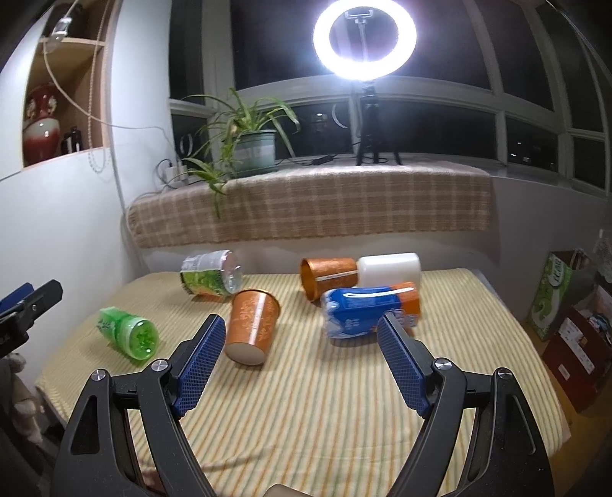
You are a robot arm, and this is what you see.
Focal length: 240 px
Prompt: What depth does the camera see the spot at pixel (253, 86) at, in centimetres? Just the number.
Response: 102.5

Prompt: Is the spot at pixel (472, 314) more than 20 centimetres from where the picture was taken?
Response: Yep

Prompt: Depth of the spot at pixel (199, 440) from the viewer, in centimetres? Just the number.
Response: 17.2

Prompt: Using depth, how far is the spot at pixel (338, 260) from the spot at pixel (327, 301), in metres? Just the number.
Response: 0.119

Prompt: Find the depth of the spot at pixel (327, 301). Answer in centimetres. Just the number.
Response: 28.9

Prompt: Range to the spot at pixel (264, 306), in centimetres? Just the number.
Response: 29.8

